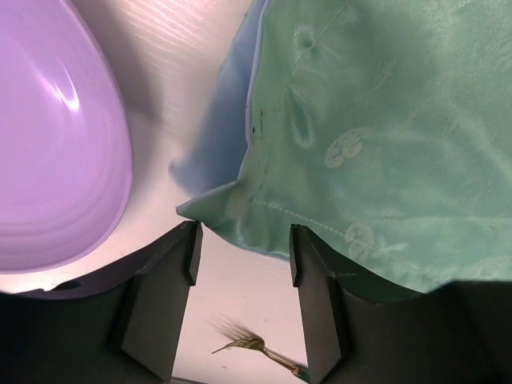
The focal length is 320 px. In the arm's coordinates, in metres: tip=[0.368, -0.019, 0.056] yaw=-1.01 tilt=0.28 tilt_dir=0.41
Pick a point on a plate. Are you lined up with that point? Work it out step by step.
Plate: at (48, 144)
Where the gripper would land: (243, 202)
Error right in the picture ≈ -0.103 m
Error up in the picture ≈ 0.026 m
Picture right, in the arm's axes = (cos(yaw), sin(yaw)) = (cos(-1.01), sin(-1.01)) = (0.532, -0.847)
Picture up, in the arm's axes = (-sin(yaw), cos(yaw)) = (0.847, 0.532)
Move = error right × picture right + error up × picture up = -0.103 × (0.532, -0.847) + 0.026 × (0.847, 0.532) = (-0.033, 0.101) m
New position = tip + move = (0.368, -0.019) + (-0.033, 0.101) = (0.335, 0.082) m
Length of the move = √((-0.033)² + 0.101²) = 0.106 m
Lined up (within 0.02 m)? 0.106 ≥ 0.02, so no
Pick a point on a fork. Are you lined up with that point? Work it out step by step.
Fork: at (256, 346)
Where the gripper would land: (243, 202)
Error right in the picture ≈ 0.010 m
Error up in the picture ≈ -0.193 m
Picture right, in the arm's axes = (cos(yaw), sin(yaw)) = (cos(-1.01), sin(-1.01)) = (0.532, -0.847)
Picture up, in the arm's axes = (-sin(yaw), cos(yaw)) = (0.847, 0.532)
Move = error right × picture right + error up × picture up = 0.010 × (0.532, -0.847) + (-0.193) × (0.847, 0.532) = (-0.158, -0.111) m
New position = tip + move = (0.368, -0.019) + (-0.158, -0.111) = (0.210, -0.130) m
Length of the move = √((-0.158)² + (-0.111)²) = 0.193 m
Lined up (within 0.02 m)? 0.193 ≥ 0.02, so no
